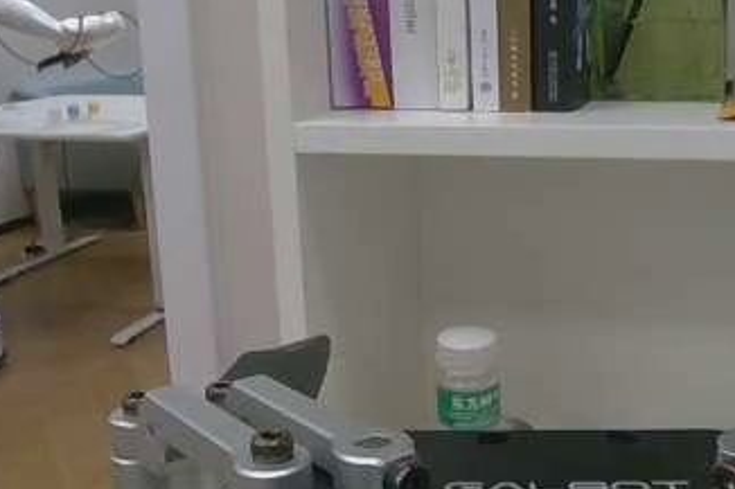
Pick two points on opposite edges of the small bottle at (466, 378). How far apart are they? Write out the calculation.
Real span ≈ 3.7 cm
Edge pixels: (438, 378), (497, 378)
Span in pixels = 497 - 438 = 59 px
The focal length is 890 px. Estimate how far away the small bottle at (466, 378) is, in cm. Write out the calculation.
Depth = focal length · real span / span in pixels = 890 · 3.7 / 59 = 55.8 cm
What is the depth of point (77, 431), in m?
2.408
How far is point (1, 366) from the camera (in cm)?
282.2
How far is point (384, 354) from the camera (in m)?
0.698
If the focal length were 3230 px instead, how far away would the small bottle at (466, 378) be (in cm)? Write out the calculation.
Depth = focal length · real span / span in pixels = 3230 · 3.7 / 59 = 202.6 cm
